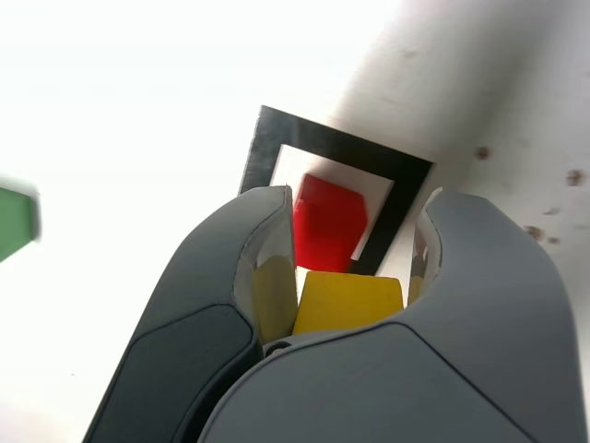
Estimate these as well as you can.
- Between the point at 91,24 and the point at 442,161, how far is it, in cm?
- Somewhere around 21.2 cm.
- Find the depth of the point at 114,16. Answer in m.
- Estimated at 0.193 m.
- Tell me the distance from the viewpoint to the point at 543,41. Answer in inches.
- Depth: 7.0 in.
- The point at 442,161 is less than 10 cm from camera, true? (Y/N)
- N.
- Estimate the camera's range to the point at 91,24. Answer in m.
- I'd estimate 0.196 m.
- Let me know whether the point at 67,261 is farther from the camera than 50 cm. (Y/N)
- N.
